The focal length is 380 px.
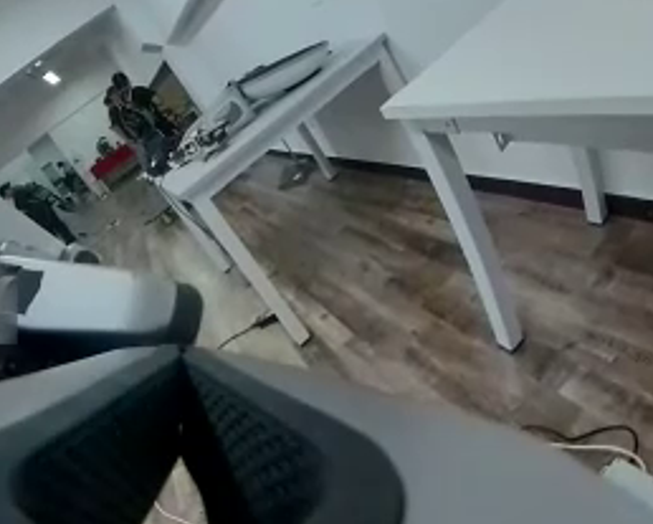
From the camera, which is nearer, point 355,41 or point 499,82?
point 499,82

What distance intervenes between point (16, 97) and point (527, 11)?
14.334 feet

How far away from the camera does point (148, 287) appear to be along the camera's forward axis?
11.7 centimetres

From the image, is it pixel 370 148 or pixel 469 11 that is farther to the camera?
pixel 370 148

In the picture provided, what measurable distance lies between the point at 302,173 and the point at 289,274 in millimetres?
1021

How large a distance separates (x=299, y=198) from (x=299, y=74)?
1.089 m

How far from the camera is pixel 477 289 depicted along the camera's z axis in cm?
126.9

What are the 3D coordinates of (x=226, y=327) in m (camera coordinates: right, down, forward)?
(-0.444, 0.315, 1.760)

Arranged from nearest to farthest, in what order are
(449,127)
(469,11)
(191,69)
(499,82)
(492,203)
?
(499,82) → (449,127) → (469,11) → (492,203) → (191,69)

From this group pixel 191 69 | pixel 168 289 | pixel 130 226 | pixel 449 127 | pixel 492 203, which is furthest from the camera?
pixel 130 226

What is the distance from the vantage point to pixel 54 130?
128.36 inches

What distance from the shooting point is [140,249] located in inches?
120.17

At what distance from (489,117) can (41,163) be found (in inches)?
174.30

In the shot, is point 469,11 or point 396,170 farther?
point 396,170

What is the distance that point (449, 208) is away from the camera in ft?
2.703

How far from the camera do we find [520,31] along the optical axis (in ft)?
2.028

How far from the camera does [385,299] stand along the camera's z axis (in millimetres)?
1440

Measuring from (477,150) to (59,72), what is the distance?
13.093 feet

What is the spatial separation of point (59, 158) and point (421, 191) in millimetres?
3801

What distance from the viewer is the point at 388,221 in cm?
176.5

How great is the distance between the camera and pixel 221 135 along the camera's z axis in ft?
3.941

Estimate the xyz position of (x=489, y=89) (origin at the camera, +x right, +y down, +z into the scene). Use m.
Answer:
(0.248, -0.231, 0.531)

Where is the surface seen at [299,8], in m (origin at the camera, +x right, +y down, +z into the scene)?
(-0.053, -1.125, 1.503)
